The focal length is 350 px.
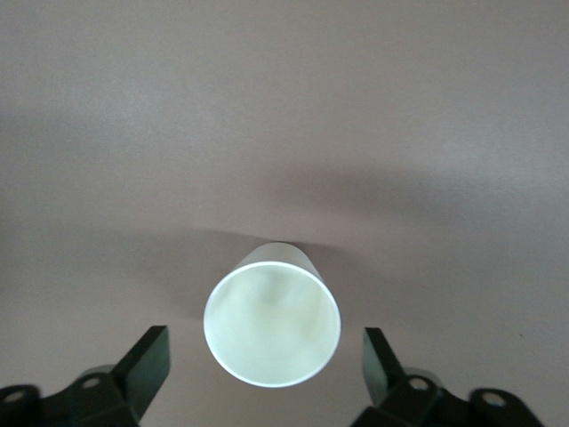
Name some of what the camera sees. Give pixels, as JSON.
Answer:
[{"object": "cup", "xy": [273, 325]}]

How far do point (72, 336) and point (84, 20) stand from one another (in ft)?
0.798

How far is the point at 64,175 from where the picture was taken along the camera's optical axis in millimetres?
258

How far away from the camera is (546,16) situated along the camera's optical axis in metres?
0.241

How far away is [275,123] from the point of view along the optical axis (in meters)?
0.253

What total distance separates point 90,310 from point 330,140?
235 millimetres

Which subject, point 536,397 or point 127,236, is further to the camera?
point 536,397

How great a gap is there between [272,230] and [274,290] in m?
0.048

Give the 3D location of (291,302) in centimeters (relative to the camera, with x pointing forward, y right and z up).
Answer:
(27.2, 0.3, -6.7)

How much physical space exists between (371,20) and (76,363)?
0.356m

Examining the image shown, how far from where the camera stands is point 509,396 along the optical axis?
97 millimetres

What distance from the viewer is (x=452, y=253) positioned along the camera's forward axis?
273 mm

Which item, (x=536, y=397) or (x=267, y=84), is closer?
(x=267, y=84)

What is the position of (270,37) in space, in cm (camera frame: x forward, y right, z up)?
(24.1, -1.2, 12.7)

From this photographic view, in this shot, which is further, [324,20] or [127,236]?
[127,236]

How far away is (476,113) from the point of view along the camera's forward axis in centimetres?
25.3

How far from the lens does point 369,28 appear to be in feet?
0.791

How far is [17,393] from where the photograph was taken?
3.86 inches
